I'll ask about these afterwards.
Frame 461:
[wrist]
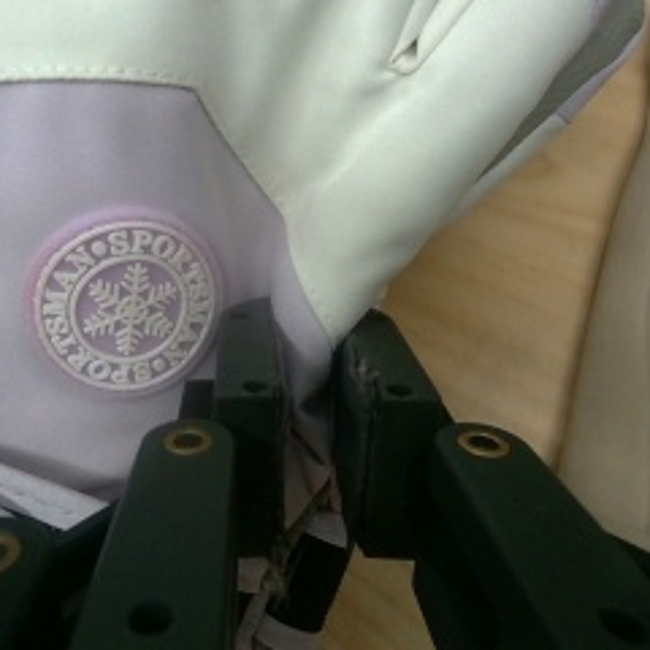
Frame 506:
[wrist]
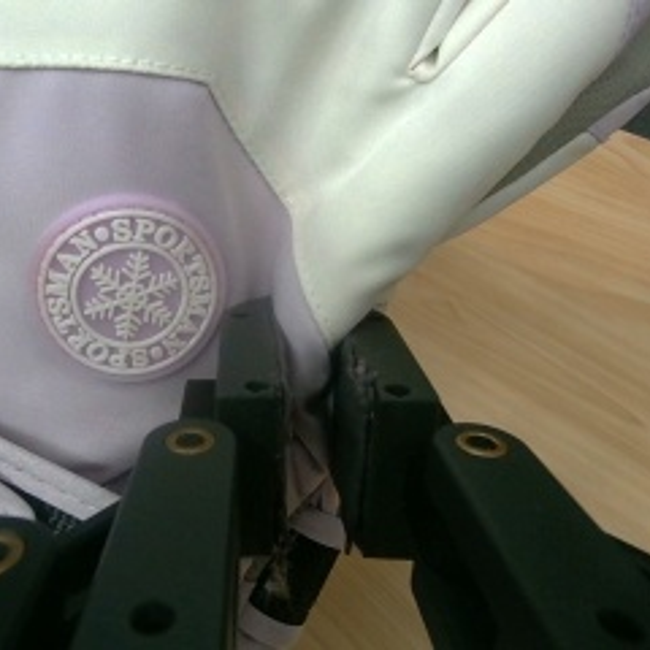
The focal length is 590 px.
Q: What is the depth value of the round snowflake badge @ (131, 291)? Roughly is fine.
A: 9 cm
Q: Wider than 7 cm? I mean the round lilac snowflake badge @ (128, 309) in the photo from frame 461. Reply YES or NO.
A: NO
